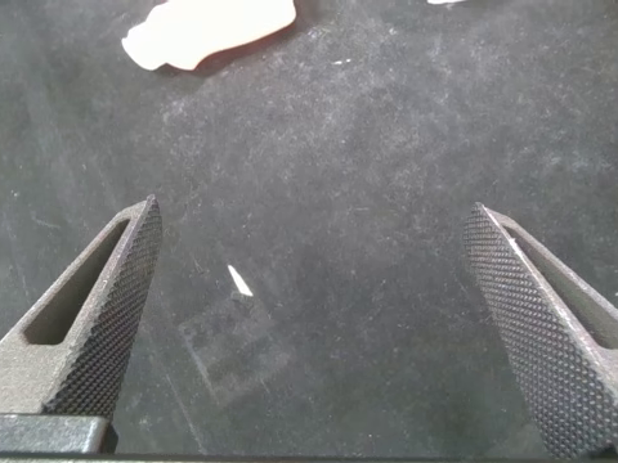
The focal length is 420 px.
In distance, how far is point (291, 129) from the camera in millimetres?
256

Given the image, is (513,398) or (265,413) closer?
(513,398)

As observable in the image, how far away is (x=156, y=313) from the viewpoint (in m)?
0.239

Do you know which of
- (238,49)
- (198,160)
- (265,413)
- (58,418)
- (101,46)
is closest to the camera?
(58,418)

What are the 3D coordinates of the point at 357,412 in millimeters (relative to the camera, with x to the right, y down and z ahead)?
(23, 87, 201)

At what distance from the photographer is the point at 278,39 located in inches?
10.99

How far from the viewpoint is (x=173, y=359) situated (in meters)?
0.229

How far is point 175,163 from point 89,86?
0.351 feet

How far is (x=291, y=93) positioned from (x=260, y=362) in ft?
0.535

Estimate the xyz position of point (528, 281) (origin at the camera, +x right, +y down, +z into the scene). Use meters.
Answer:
(0.048, 0.011, 0.094)

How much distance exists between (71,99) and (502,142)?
0.293m

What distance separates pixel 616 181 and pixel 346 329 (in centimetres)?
14.7

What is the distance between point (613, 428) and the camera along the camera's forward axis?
6.9cm

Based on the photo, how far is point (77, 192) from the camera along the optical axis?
275mm

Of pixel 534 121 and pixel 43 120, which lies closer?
pixel 534 121

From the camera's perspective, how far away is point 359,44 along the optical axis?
264 millimetres

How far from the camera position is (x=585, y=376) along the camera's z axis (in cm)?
7.5

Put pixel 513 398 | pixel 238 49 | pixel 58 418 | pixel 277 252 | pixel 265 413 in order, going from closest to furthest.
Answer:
pixel 58 418
pixel 513 398
pixel 265 413
pixel 277 252
pixel 238 49

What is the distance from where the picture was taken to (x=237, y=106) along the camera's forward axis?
0.884 feet

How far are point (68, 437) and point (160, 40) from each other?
27.3 centimetres

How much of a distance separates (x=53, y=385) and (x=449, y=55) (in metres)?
0.253

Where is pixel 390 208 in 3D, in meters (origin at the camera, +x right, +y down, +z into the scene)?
(0.043, -0.012, 0.228)

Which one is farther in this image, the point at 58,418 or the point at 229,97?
the point at 229,97
